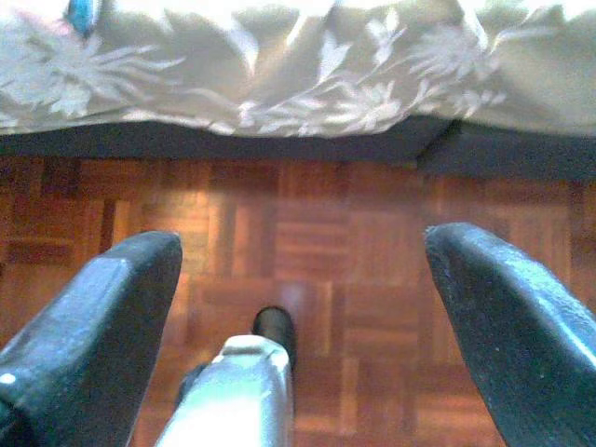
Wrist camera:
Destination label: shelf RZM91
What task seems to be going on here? The gripper seems to be moving near the side of a bed, with nothing clearly held between its fingers.
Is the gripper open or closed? It is open.
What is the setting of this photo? It is indoors, beside what looks like a bed on a wooden parquet floor.
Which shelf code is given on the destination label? RZM91
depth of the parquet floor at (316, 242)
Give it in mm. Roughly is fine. 698
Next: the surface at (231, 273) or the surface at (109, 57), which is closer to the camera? surface at (109, 57)
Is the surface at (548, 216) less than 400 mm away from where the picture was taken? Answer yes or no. no
